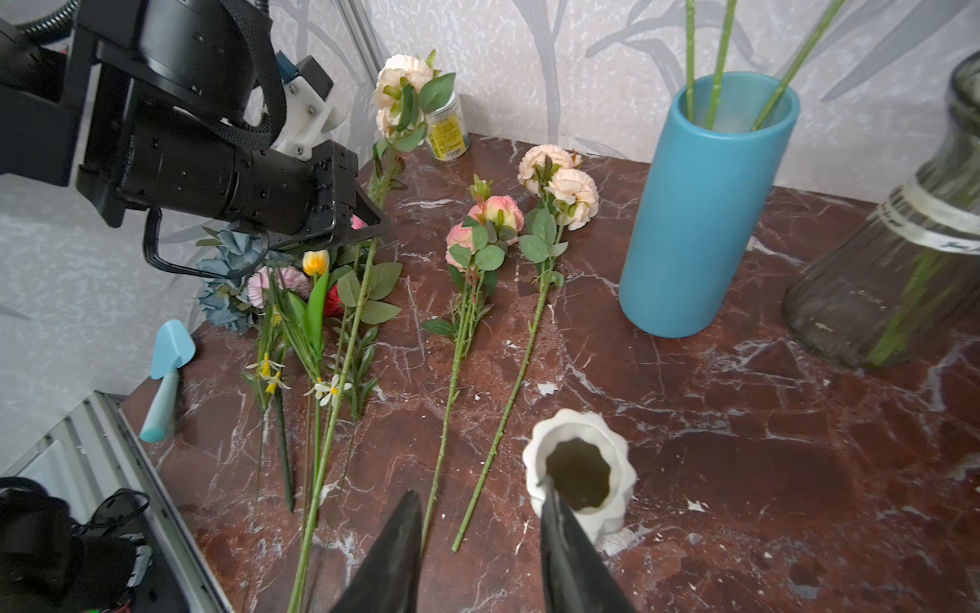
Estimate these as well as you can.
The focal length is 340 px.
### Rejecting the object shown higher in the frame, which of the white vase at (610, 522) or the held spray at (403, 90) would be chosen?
The white vase

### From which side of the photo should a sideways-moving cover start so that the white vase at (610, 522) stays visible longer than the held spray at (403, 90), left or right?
Left

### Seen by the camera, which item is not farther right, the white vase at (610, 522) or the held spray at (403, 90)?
The held spray

